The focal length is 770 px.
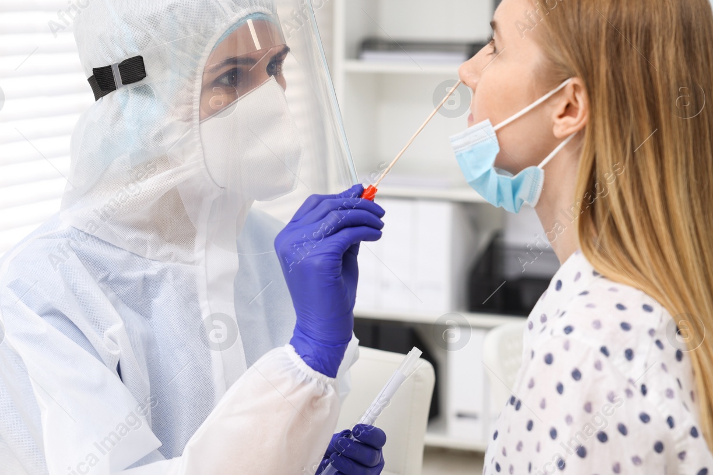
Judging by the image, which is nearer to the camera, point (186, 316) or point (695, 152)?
point (695, 152)

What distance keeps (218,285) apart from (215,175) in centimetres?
21

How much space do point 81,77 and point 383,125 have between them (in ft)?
4.28

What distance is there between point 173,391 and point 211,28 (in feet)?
1.78

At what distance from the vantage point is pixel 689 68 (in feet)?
3.10

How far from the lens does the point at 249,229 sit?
1.36 metres

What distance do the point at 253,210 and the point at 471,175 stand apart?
1.42ft

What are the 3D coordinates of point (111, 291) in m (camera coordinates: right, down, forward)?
(-0.37, 0.08, 1.16)

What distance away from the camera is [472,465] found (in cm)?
279

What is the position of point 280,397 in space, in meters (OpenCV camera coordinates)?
(-0.10, 0.20, 0.98)

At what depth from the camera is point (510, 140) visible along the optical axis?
1.10m

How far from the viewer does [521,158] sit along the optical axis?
3.62ft

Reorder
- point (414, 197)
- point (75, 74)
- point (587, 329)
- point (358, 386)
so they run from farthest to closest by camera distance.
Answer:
point (414, 197) → point (75, 74) → point (358, 386) → point (587, 329)

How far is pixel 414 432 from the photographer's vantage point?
4.43 feet

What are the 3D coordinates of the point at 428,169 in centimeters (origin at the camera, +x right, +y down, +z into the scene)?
(27, -26, 292)

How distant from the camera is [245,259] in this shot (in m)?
1.35

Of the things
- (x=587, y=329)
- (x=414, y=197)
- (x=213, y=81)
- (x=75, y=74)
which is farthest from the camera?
(x=414, y=197)

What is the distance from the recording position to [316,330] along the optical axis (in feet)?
3.39

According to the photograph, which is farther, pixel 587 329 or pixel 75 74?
pixel 75 74

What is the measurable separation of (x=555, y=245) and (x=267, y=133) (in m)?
0.44

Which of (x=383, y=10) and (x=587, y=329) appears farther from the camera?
(x=383, y=10)

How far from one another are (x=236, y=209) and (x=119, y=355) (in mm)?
273

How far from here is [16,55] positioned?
6.02 feet
